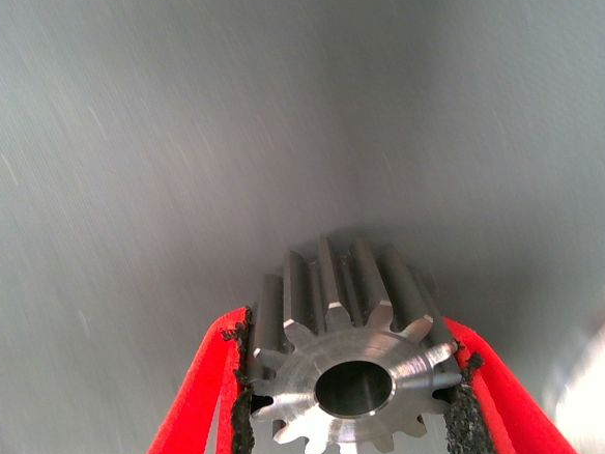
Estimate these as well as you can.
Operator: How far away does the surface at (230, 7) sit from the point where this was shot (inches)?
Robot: Estimated at 2.8 inches.
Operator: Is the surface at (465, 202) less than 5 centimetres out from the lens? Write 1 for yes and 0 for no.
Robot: 0
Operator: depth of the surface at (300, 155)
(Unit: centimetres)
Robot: That's 8.4 centimetres.
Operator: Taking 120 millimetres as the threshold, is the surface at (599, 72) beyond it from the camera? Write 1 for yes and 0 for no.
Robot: 0
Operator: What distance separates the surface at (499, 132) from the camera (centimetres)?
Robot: Depth: 8.3 centimetres.
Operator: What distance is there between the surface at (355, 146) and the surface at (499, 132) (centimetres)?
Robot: Around 3.0 centimetres, point to point.
